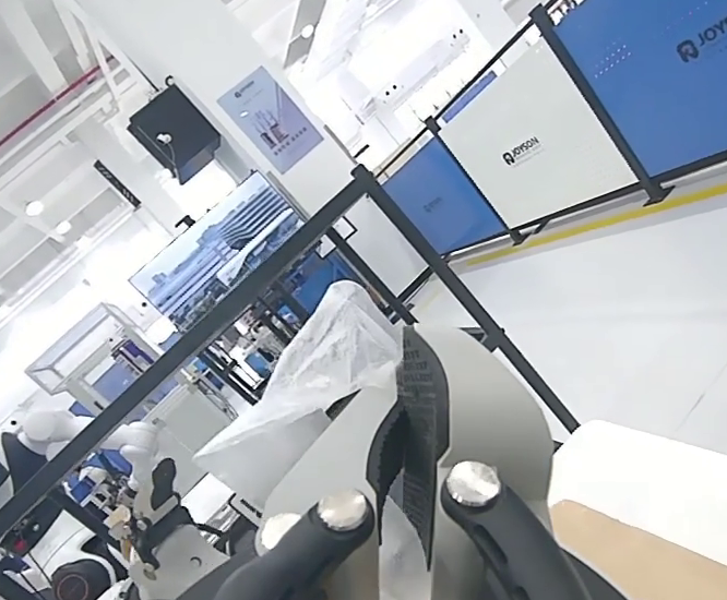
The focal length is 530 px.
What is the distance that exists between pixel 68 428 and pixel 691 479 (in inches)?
63.54

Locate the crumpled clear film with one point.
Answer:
(321, 372)

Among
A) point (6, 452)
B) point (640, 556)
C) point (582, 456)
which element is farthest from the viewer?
point (6, 452)

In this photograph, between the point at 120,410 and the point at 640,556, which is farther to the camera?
the point at 120,410

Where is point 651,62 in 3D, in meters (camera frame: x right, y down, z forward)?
(1.267, -1.044, 2.308)

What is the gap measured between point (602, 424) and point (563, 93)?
2468 millimetres

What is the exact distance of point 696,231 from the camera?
2.192 meters

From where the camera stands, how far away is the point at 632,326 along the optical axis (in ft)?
6.367

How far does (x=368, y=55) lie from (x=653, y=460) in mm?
6595

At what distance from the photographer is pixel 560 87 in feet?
9.009

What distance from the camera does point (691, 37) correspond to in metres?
2.100

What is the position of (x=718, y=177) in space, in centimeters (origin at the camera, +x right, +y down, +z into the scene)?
(172.8, -58.5, 247.3)

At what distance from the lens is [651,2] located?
2126 millimetres

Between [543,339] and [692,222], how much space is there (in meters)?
0.874

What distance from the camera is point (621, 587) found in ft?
1.050

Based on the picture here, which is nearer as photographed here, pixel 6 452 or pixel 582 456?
pixel 582 456

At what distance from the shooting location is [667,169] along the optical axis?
2.631 m

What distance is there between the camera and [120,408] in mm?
747
